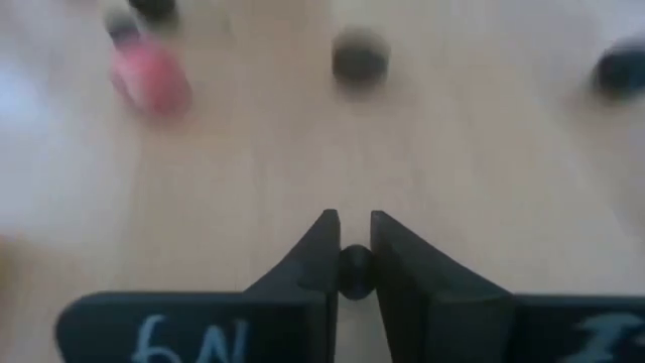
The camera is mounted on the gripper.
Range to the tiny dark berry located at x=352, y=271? Close to 9.6 centimeters.
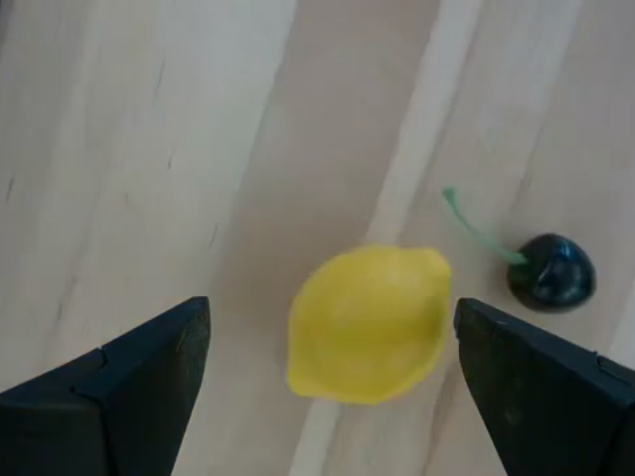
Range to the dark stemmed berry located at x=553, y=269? Close to 14.2 centimeters.
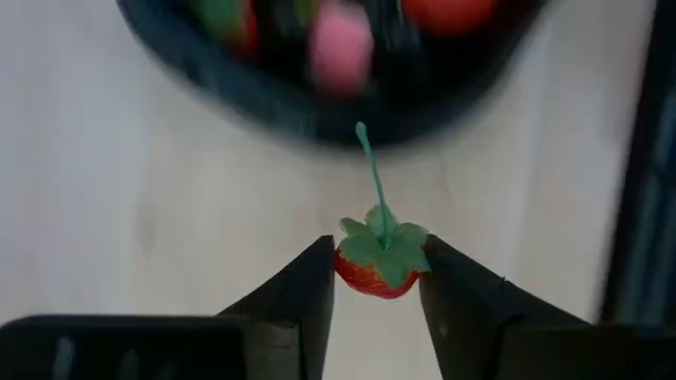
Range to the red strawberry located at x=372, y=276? Close to 9.4 centimeters.
